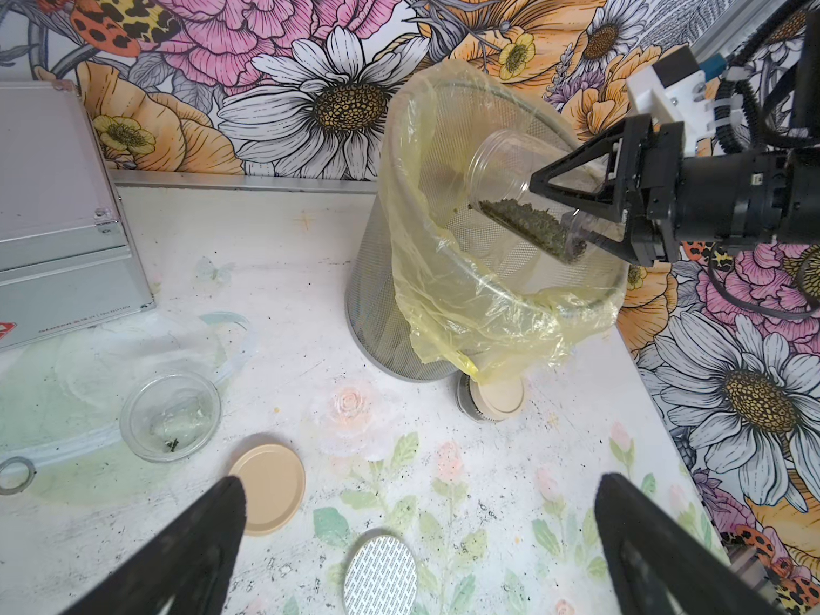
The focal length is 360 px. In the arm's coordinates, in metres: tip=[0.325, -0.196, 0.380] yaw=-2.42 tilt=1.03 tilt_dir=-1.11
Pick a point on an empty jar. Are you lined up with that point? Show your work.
Empty jar: pixel (170, 415)
Spot straight below the gripper: (295, 505)
Error right in the image ≈ -0.137 m
Error up in the image ≈ 0.077 m
Image right, in the arm's axes = (cos(yaw), sin(yaw)) = (cos(-2.42), sin(-2.42)) = (-0.751, -0.661)
Image up, in the arm's axes = (-sin(yaw), cos(yaw)) = (0.661, -0.751)
Move = error right × image right + error up × image up = -0.137 × (-0.751, -0.661) + 0.077 × (0.661, -0.751) = (0.154, 0.033) m
Target = tip + move = (0.325, -0.196) + (0.154, 0.033) = (0.479, -0.163) m
Length of the move = √(0.154² + 0.033²) = 0.157 m
Lined up (within 0.02 m)? 0.157 ≥ 0.02, so no
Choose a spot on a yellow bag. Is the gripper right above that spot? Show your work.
Yellow bag: pixel (480, 315)
Spot straight below the gripper: (295, 505)
Error right in the image ≈ 0.089 m
Error up in the image ≈ 0.115 m
Image right, in the arm's axes = (cos(yaw), sin(yaw)) = (cos(-2.42), sin(-2.42)) = (-0.751, -0.661)
Image up, in the arm's axes = (-sin(yaw), cos(yaw)) = (0.661, -0.751)
Move = error right × image right + error up × image up = 0.089 × (-0.751, -0.661) + 0.115 × (0.661, -0.751) = (0.009, -0.145) m
Target = tip + move = (0.325, -0.196) + (0.009, -0.145) = (0.334, -0.341) m
Length of the move = √(0.009² + (-0.145)²) = 0.145 m
Lined up (within 0.02 m)? 0.145 ≥ 0.02, so no
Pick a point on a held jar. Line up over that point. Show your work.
Held jar: pixel (514, 187)
Spot straight below the gripper: (295, 505)
Error right in the image ≈ 0.142 m
Error up in the image ≈ 0.257 m
Image right, in the arm's axes = (cos(yaw), sin(yaw)) = (cos(-2.42), sin(-2.42)) = (-0.751, -0.661)
Image up, in the arm's axes = (-sin(yaw), cos(yaw)) = (0.661, -0.751)
Move = error right × image right + error up × image up = 0.142 × (-0.751, -0.661) + 0.257 × (0.661, -0.751) = (0.063, -0.287) m
Target = tip + move = (0.325, -0.196) + (0.063, -0.287) = (0.388, -0.483) m
Length of the move = √(0.063² + (-0.287)²) = 0.294 m
Lined up before the move (within 0.02 m)? 0.294 ≥ 0.02, so no
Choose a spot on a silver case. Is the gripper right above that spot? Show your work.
Silver case: pixel (13, 203)
Spot straight below the gripper: (295, 505)
Error right in the image ≈ -0.250 m
Error up in the image ≈ 0.188 m
Image right, in the arm's axes = (cos(yaw), sin(yaw)) = (cos(-2.42), sin(-2.42)) = (-0.751, -0.661)
Image up, in the arm's axes = (-sin(yaw), cos(yaw)) = (0.661, -0.751)
Move = error right × image right + error up × image up = -0.250 × (-0.751, -0.661) + 0.188 × (0.661, -0.751) = (0.312, 0.024) m
Target = tip + move = (0.325, -0.196) + (0.312, 0.024) = (0.637, -0.172) m
Length of the move = √(0.312² + 0.024²) = 0.313 m
Lined up (within 0.02 m)? 0.313 ≥ 0.02, so no
